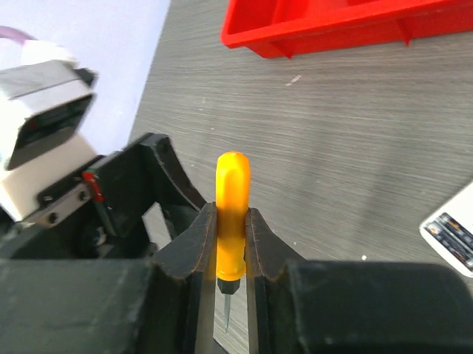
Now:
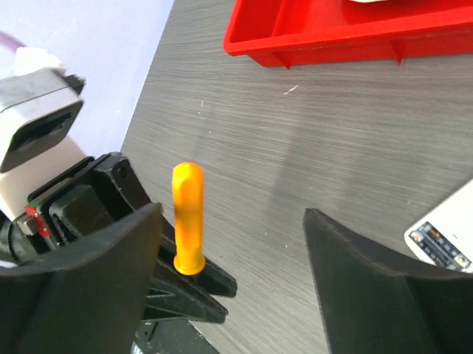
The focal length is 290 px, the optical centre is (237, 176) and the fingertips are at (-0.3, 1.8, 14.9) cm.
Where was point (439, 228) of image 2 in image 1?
[458, 219]
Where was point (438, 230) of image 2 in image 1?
[457, 221]
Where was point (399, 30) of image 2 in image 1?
[405, 7]
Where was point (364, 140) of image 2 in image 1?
[373, 128]
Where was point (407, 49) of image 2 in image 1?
[415, 28]
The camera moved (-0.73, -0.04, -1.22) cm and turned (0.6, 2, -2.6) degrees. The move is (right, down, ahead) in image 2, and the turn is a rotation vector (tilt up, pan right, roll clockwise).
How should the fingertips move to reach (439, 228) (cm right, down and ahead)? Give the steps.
Match in image 1: (458, 219)
Lens distortion: small
With the camera's turn undone = (458, 219) rotated by (-0.6, -2, 2.6) degrees = (441, 231)
Parallax in y = 231 − 228 = 3 px, too small to triangulate
Estimated depth ≈ 24.9 cm
Right of the camera ≈ 17.5 cm
Down from the camera ≈ 4.6 cm
Offset = (right, down, depth) − fingertips = (17.5, 4.6, 24.9) − (-0.3, 1.8, 14.9) = (17.8, 2.8, 10.0) cm
Is that point where the fingertips would close? no
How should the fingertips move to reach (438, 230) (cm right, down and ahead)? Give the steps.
Match in image 1: (457, 221)
Lens distortion: small
With the camera's turn undone = (457, 221) rotated by (-0.6, -2, 2.6) degrees = (440, 232)
Parallax in x = 440 − 438 = 2 px, too small to triangulate
Estimated depth ≈ 24.9 cm
Right of the camera ≈ 17.5 cm
Down from the camera ≈ 4.7 cm
Offset = (right, down, depth) − fingertips = (17.5, 4.7, 24.9) − (-0.3, 1.8, 14.9) = (17.8, 2.9, 10.0) cm
Is that point where the fingertips would close? no
